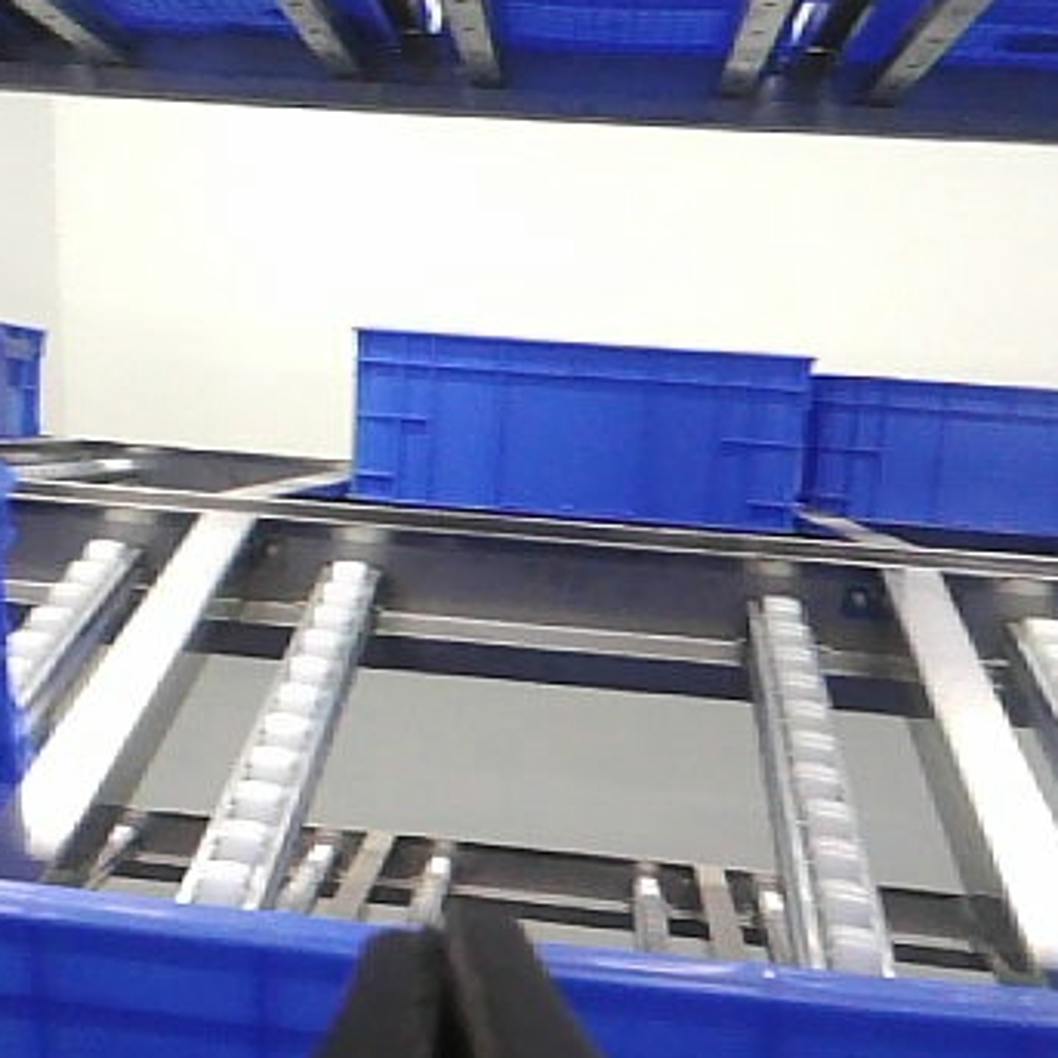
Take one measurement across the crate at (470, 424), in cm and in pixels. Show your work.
Physical size ≈ 41.8 cm
Opposite edges: (360, 417), (803, 445)
Size in pixels = √((803 − 360)² + (445 − 417)²) = 444 px
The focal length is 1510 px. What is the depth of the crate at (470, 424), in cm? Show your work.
Distance = focal length × physical size / size in pixels = 1510 × 41.8 / 444 = 142.2 cm
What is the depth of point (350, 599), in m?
1.040
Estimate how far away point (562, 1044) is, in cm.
9.3
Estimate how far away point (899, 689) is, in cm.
102.7
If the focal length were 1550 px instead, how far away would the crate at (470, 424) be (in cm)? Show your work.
Distance = focal length × physical size / size in pixels = 1550 × 41.8 / 444 = 145.9 cm
